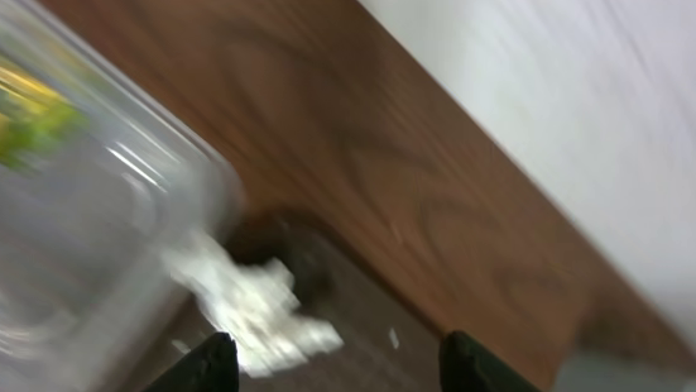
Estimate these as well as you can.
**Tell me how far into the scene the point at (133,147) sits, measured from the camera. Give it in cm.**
24.0 centimetres

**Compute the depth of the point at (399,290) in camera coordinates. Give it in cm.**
32.6 centimetres

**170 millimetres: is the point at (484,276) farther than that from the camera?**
Yes

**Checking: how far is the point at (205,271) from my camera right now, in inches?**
9.9 inches

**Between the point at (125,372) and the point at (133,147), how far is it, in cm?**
13.0 centimetres

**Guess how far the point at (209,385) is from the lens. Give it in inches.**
3.1 inches

